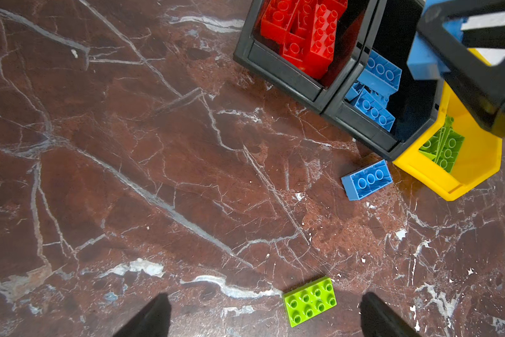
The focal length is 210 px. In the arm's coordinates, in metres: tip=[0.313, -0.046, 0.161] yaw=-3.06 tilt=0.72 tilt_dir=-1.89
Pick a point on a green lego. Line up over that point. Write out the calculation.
Green lego: at (309, 299)
Spot straight below the gripper: (221, 258)
Offset right in the image ~ 0.100 m
Offset up in the image ~ -0.044 m
Image right, in the arm's axes = (cos(yaw), sin(yaw)) = (cos(-3.06), sin(-3.06)) = (-0.997, -0.082)
Image up, in the arm's axes = (-sin(yaw), cos(yaw)) = (0.082, -0.997)
Move = offset right * image right + offset up * image up = 0.100 * (-0.997, -0.082) + (-0.044) * (0.082, -0.997) = (-0.103, 0.036) m
Target = tip + move = (0.313, -0.046) + (-0.103, 0.036) = (0.210, -0.010) m
Length of the move = sqrt((-0.103)**2 + 0.036**2) = 0.109 m
Lined up before moving (within 0.02 m)? 0.109 >= 0.02, so no
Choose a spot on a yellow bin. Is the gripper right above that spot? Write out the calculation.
Yellow bin: at (476, 173)
Spot straight below the gripper: (221, 258)
Offset right in the image ~ 0.341 m
Offset up in the image ~ 0.101 m
Image right, in the arm's axes = (cos(yaw), sin(yaw)) = (cos(-3.06), sin(-3.06)) = (-0.997, -0.082)
Image up, in the arm's axes = (-sin(yaw), cos(yaw)) = (0.082, -0.997)
Move = offset right * image right + offset up * image up = 0.341 * (-0.997, -0.082) + 0.101 * (0.082, -0.997) = (-0.332, -0.129) m
Target = tip + move = (0.313, -0.046) + (-0.332, -0.129) = (-0.019, -0.175) m
Length of the move = sqrt((-0.332)**2 + (-0.129)**2) = 0.356 m
Lined up (within 0.02 m)? 0.356 >= 0.02, so no
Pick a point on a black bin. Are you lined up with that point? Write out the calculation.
Black bin: at (357, 126)
Spot straight below the gripper: (221, 258)
Offset right in the image ~ 0.161 m
Offset up in the image ~ 0.149 m
Image right, in the arm's axes = (cos(yaw), sin(yaw)) = (cos(-3.06), sin(-3.06)) = (-0.997, -0.082)
Image up, in the arm's axes = (-sin(yaw), cos(yaw)) = (0.082, -0.997)
Move = offset right * image right + offset up * image up = 0.161 * (-0.997, -0.082) + 0.149 * (0.082, -0.997) = (-0.148, -0.162) m
Target = tip + move = (0.313, -0.046) + (-0.148, -0.162) = (0.165, -0.208) m
Length of the move = sqrt((-0.148)**2 + (-0.162)**2) = 0.219 m
Lined up (within 0.02 m)? 0.219 >= 0.02, so no
